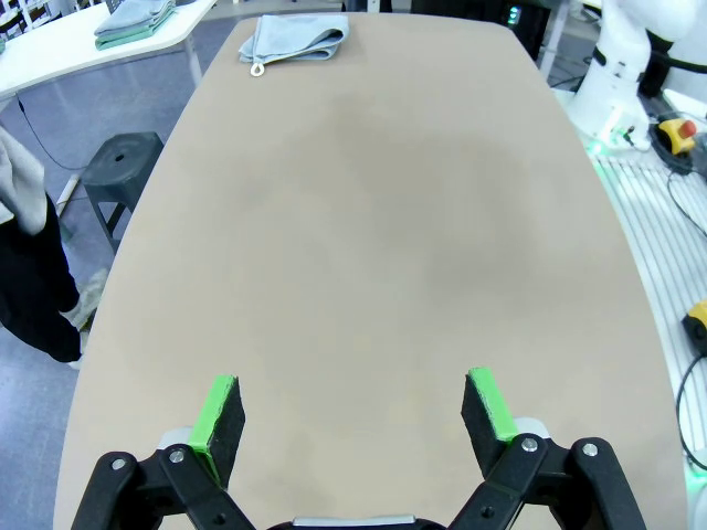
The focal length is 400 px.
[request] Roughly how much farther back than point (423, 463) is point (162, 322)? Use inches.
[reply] 2.5 inches
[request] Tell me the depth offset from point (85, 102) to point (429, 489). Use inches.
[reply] -75.0 inches
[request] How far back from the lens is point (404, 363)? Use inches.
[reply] 13.2 inches
